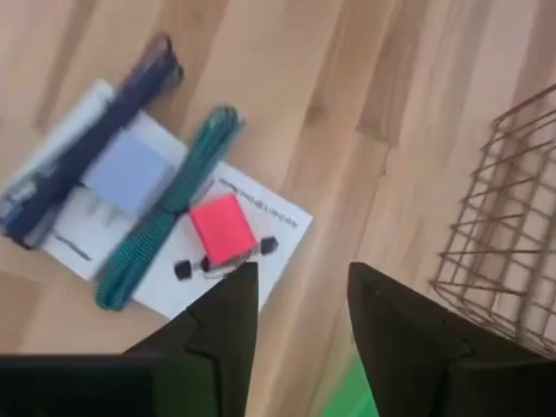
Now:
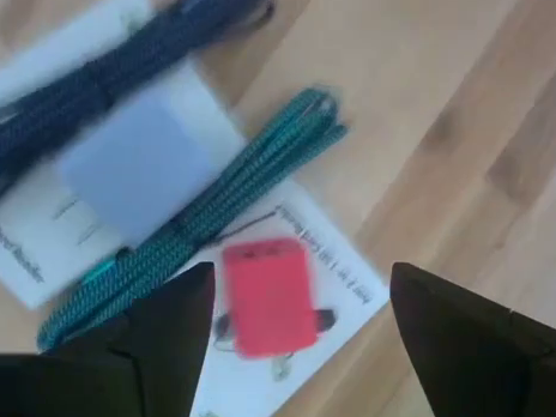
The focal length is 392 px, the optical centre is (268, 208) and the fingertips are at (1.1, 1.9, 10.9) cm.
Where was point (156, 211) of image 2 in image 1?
[147, 201]
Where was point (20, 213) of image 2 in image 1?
[69, 221]
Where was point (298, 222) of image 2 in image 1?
[234, 186]
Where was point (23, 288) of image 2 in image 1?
[80, 268]
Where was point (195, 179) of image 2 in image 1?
[165, 177]
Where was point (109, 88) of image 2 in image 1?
[100, 143]
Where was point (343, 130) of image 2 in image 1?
[244, 125]
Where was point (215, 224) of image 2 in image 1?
[183, 200]
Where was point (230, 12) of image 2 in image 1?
[160, 78]
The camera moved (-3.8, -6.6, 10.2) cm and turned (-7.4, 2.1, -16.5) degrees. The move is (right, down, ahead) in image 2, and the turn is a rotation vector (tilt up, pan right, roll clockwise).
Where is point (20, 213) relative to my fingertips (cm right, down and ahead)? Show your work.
In image 1: (69, 221)
Lens distortion: small
Without the rotation = (69, 221) rotated by (7.4, -2.1, 16.5) degrees = (60, 109)
Shift in y = 109 - 213 = -104 px
Pixels from centre = 109 - 208 = -99 px
Depth = (focal length × move down - pixels from centre × move ahead) / shift = (392 × (-6.6) - (-99) × 10.2) / (-104) = (-2587.2 - (-1009.8)) / (-104) = -1577.4 / (-104) = 15.2 cm
Right of the camera = (x - centre x) × depth / focal length = (20 - 268) × 15.2 / 392 = -9.6 cm
Down from the camera = (y - centre y) × depth / focal length = (213 - 208) × 15.2 / 392 = 0.2 cm
Offset = (right, down, depth) - fingertips = (-9.6, 0.2, 15.2) - (1.1, 1.9, 10.9) = (-10.7, -1.7, 4.3) cm
If I closed now, would that point be between the fingertips? no
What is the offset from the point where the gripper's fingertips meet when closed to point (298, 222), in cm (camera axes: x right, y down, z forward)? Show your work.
In image 1: (234, 186)
Lens distortion: small
Without the rotation = (234, 186) rotated by (7.4, -2.1, 16.5) degrees = (234, 124)
Shift in y = 124 - 222 = -98 px
Pixels from centre = 124 - 208 = -84 px
Depth = (focal length × move down - pixels from centre × move ahead) / shift = (392 × (-6.6) - (-84) × 10.2) / (-98) = (-2587.2 - (-856.8)) / (-98) = -1730.4 / (-98) = 17.7 cm
Right of the camera = (x - centre x) × depth / focal length = (298 - 268) × 17.7 / 392 = 1.4 cm
Down from the camera = (y - centre y) × depth / focal length = (222 - 208) × 17.7 / 392 = 0.6 cm
Offset = (right, down, depth) - fingertips = (1.4, 0.6, 17.7) - (1.1, 1.9, 10.9) = (0.3, -1.3, 6.8) cm
If I closed now, would that point be between the fingertips? no
